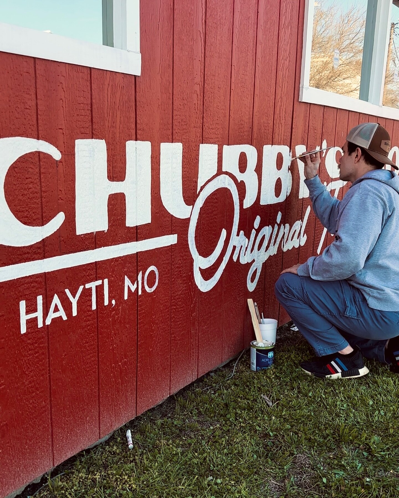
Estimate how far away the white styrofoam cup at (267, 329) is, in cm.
321.3
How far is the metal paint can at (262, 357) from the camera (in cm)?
305.1
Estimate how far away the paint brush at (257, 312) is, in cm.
332.2
